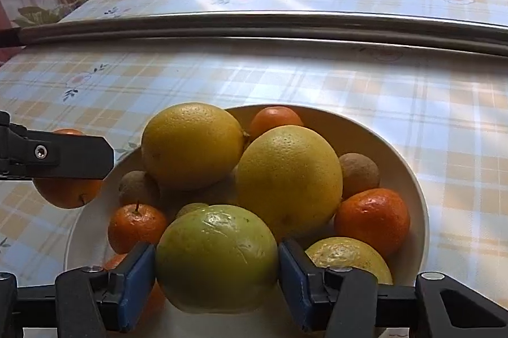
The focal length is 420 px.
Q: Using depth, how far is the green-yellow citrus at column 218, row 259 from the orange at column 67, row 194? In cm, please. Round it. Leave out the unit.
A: 9
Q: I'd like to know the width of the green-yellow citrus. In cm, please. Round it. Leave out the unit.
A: 4
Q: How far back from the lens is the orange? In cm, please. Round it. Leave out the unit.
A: 17
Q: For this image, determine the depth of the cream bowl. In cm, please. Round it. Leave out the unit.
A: 21
